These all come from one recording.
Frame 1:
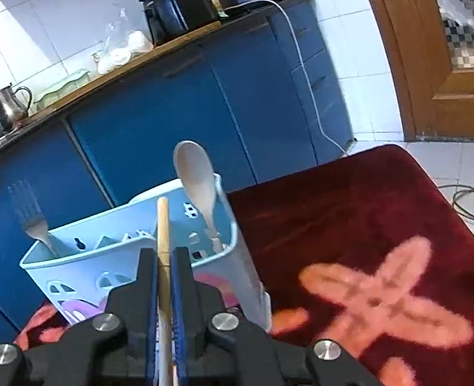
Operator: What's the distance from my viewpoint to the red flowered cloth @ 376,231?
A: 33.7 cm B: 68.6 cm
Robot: A: 33.7 cm
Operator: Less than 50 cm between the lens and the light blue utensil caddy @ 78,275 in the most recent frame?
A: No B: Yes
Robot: B: Yes
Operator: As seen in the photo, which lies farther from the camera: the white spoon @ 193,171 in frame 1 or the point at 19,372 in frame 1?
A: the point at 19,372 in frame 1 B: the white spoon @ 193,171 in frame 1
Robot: B: the white spoon @ 193,171 in frame 1
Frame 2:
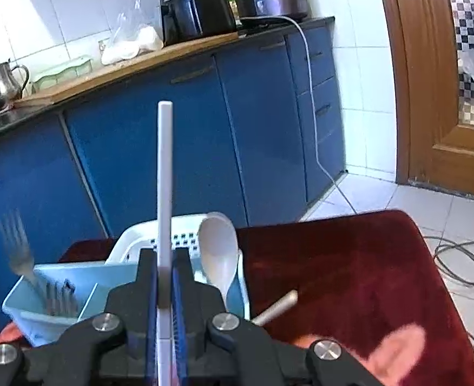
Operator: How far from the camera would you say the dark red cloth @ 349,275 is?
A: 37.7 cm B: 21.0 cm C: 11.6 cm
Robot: A: 37.7 cm
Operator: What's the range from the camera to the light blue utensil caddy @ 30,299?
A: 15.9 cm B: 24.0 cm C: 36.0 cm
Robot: B: 24.0 cm
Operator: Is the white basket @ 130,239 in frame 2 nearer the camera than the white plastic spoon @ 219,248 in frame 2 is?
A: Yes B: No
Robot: B: No
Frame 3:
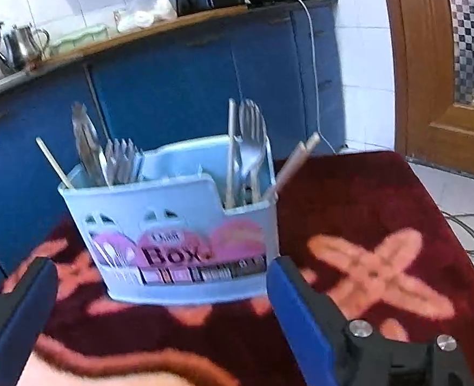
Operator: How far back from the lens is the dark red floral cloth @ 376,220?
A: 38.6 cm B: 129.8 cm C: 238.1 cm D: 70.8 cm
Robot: A: 38.6 cm
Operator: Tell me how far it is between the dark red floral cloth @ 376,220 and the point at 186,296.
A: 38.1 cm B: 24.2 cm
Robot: B: 24.2 cm
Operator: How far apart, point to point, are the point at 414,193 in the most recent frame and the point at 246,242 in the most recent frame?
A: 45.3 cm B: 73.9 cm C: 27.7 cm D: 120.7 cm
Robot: C: 27.7 cm
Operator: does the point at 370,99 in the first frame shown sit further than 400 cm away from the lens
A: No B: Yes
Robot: A: No
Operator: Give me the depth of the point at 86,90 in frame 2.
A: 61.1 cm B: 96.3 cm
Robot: A: 61.1 cm
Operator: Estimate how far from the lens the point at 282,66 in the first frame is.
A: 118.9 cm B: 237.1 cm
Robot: A: 118.9 cm
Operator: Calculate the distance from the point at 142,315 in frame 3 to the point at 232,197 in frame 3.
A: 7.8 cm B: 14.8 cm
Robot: B: 14.8 cm
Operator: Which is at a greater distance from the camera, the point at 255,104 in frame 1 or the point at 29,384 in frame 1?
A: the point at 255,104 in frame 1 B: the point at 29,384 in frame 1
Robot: A: the point at 255,104 in frame 1
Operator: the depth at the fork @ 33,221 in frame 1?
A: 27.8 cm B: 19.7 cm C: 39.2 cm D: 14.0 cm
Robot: A: 27.8 cm
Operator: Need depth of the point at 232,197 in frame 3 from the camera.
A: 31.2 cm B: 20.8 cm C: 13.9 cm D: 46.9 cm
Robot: A: 31.2 cm
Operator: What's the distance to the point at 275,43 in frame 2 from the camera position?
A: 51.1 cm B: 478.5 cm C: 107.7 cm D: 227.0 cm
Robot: C: 107.7 cm
